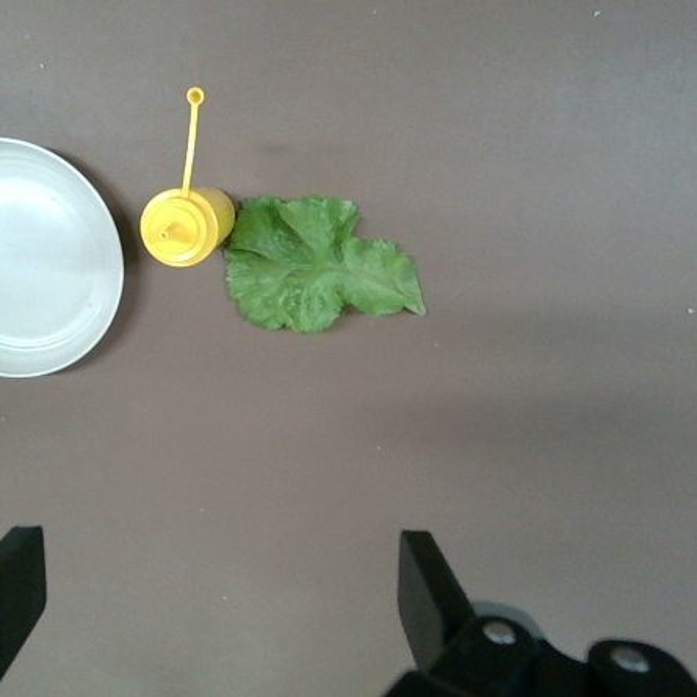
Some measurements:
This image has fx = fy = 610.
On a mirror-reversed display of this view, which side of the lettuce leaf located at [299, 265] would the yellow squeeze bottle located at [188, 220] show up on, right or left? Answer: right
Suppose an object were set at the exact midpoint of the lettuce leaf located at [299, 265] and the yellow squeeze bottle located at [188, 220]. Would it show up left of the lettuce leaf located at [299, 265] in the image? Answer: yes
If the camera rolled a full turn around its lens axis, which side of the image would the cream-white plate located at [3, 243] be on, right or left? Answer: left
